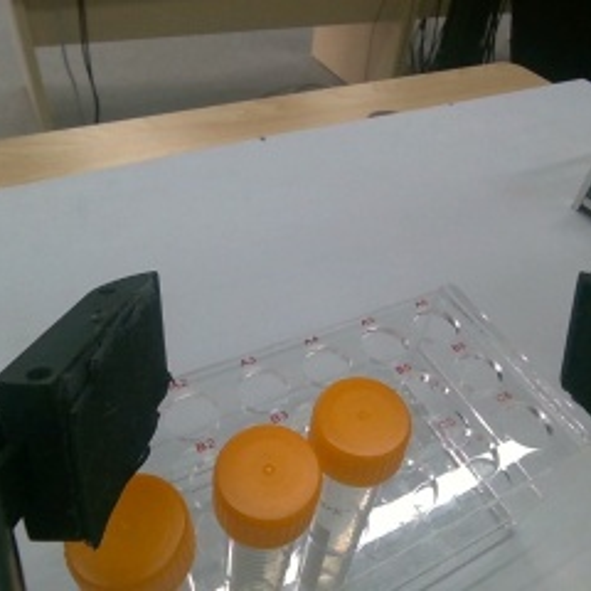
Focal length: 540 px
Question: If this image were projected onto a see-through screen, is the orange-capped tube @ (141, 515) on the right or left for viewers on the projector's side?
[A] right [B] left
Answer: B

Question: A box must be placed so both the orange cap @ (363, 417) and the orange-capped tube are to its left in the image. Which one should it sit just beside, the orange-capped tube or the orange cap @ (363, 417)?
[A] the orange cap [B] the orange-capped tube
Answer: A

